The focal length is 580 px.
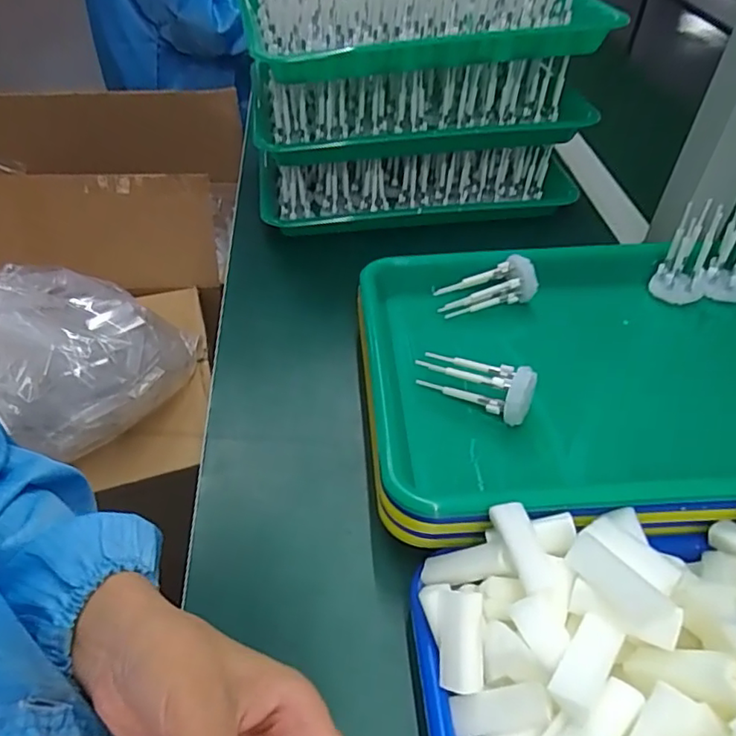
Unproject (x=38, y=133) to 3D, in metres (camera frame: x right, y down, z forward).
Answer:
(-0.625, -0.443, 1.071)

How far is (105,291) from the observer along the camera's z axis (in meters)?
0.675

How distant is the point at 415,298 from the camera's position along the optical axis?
483 millimetres

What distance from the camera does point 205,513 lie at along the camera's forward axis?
0.377 m

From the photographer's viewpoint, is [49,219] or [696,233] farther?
[49,219]

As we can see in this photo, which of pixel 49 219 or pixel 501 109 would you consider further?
pixel 49 219

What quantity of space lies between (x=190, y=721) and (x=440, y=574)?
0.496 feet

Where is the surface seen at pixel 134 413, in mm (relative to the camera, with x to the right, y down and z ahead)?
(-270, 53, 649)

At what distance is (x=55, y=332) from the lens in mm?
595

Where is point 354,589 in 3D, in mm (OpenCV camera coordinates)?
(-9, 133, 343)

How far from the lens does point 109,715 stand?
0.231 metres

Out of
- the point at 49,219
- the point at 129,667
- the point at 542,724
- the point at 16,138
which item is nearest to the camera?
the point at 129,667

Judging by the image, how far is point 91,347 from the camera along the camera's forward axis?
0.608 meters

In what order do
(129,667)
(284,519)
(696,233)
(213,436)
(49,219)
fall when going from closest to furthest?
(129,667) → (284,519) → (213,436) → (696,233) → (49,219)

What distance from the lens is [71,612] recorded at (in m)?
0.259

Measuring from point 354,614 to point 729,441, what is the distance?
30.8 centimetres

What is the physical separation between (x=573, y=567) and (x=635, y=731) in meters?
0.071

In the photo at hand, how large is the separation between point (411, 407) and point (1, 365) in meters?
0.463

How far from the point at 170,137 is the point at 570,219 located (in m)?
0.786

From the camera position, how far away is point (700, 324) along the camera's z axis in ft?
1.612

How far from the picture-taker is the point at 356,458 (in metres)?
0.405

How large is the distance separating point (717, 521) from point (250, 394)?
32.6 cm

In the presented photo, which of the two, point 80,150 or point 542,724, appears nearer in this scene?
point 542,724
